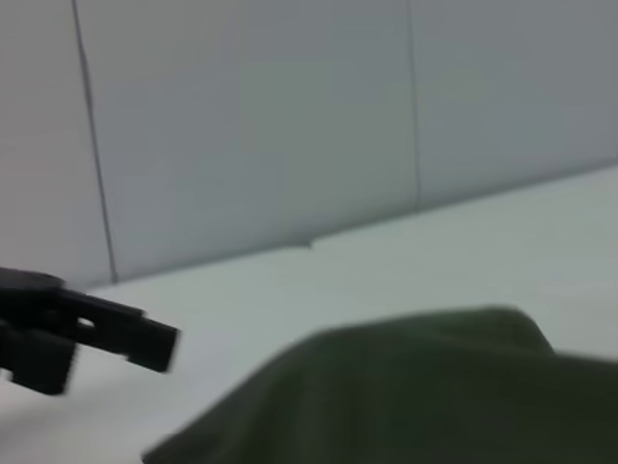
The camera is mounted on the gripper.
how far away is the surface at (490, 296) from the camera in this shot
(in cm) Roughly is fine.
Approximately 68 centimetres.
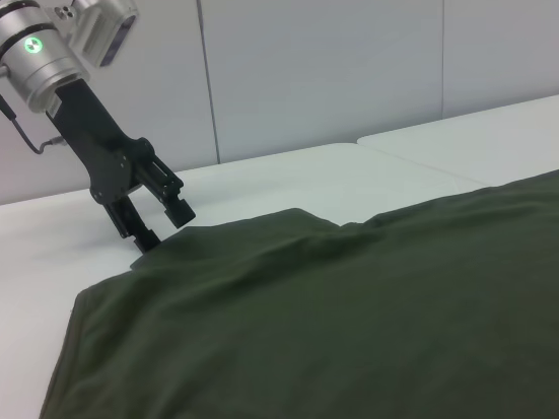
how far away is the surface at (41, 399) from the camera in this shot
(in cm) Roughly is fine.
Approximately 37 centimetres.
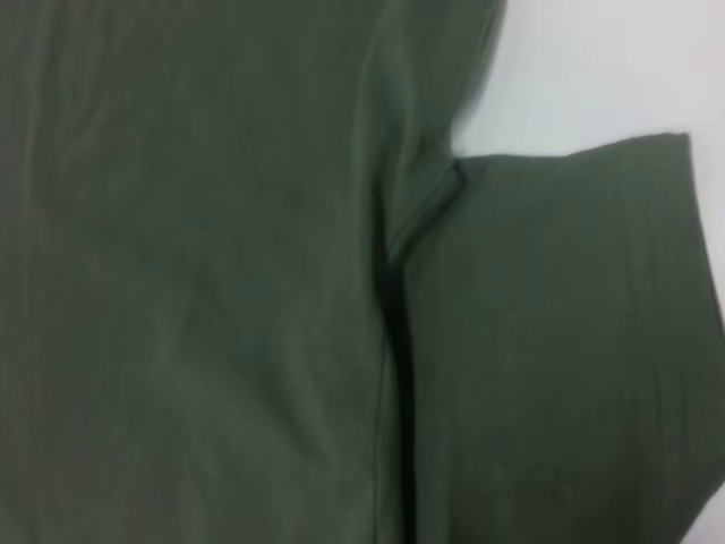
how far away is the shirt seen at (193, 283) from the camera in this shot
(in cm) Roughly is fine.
Approximately 28 centimetres.
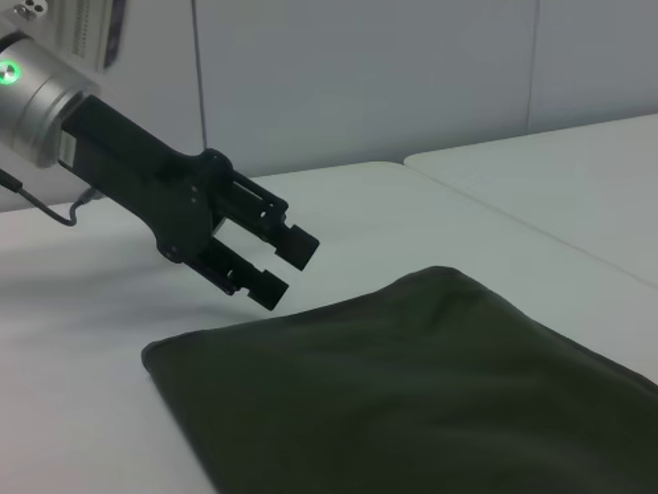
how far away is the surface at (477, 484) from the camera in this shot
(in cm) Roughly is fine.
Approximately 35 centimetres.
